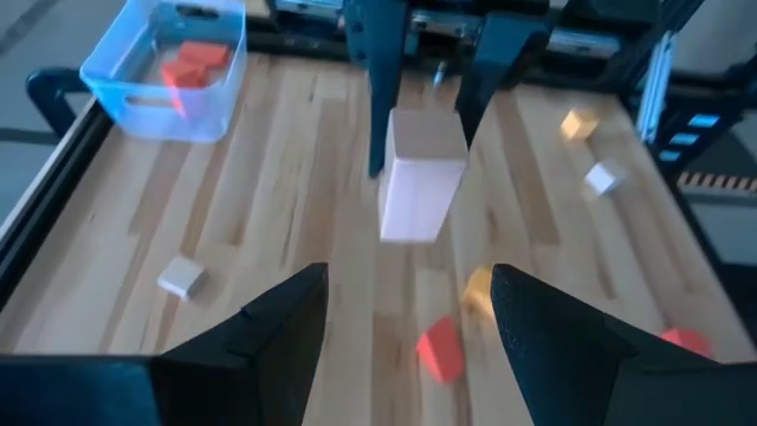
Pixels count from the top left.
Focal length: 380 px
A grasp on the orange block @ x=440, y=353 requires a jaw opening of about 3.5 cm.
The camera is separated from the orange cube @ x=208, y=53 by 53.0 cm.
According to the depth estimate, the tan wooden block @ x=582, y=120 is 54.1 cm from the camera.
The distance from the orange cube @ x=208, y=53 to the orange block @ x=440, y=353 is 49.4 cm.
